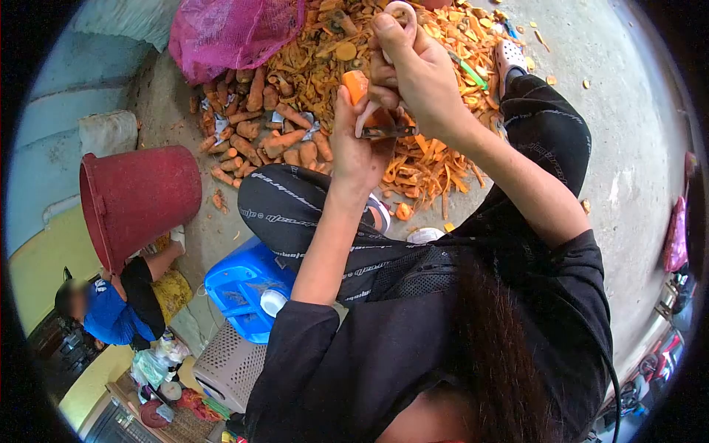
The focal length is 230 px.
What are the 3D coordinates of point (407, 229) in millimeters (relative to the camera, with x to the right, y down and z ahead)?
(164, 24, 711)

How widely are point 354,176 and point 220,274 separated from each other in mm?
451

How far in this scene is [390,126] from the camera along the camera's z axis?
0.217 metres

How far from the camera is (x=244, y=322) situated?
553 millimetres

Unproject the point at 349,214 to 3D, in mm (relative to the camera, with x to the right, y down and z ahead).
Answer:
(-7, -9, 269)

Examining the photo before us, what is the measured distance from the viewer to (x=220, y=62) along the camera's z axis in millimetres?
428

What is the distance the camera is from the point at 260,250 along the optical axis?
473mm

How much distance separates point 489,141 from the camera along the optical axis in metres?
0.168

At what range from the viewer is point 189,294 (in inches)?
42.59

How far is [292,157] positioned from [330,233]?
1.532ft

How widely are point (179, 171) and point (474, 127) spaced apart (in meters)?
0.957

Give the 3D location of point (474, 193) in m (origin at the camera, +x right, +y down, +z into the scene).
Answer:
(0.363, -0.089, 0.622)

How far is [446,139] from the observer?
7.04 inches

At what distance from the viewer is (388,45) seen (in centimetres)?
13.0

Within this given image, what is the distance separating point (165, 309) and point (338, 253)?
1.253 m

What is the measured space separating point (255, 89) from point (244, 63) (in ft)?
0.473

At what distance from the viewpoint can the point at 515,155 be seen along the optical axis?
0.169 metres
